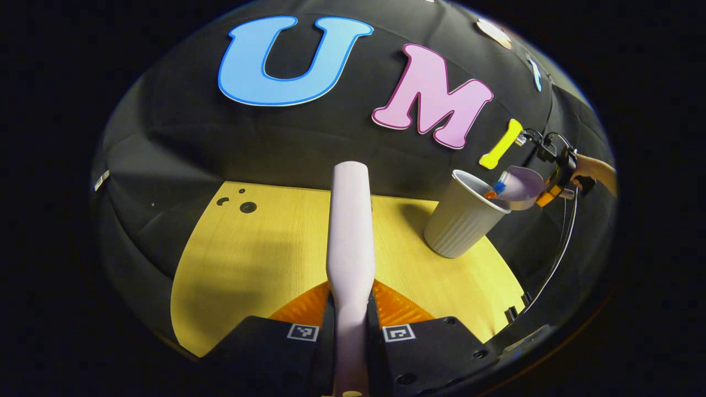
In camera coordinates, the yellow desktop @ (248, 259) has a depth of 12.8 in.
The Euclidean distance from the spot at (320, 117) to the yellow desktop @ (248, 259) measures 16.2 in.
Ranking the spot at (320, 117) and the spot at (363, 235) by depth, the farther comes out as the spot at (320, 117).
The distance between the camera and the spot at (315, 181) comes out to 21.3 in.
Measured point to point, the spot at (315, 181) and the spot at (274, 237) are 9.3 in apart.
The camera sees the spot at (465, 95) at a depth of 13.7 in.
Between the spot at (427, 199) and the spot at (274, 237), the one that lies farther from the camera is the spot at (427, 199).
The straight-line distance between the spot at (363, 235) and the spot at (465, 95) is 21.8 in.
